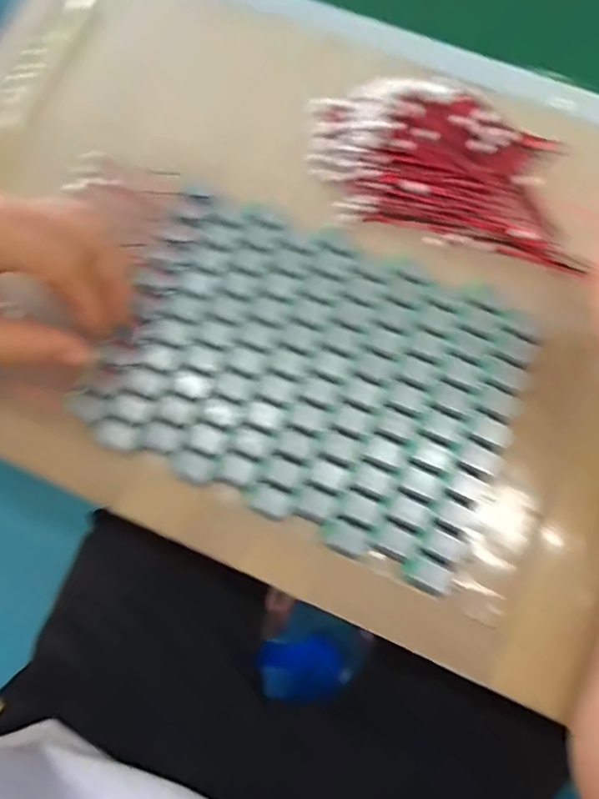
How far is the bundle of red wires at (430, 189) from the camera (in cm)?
38.7
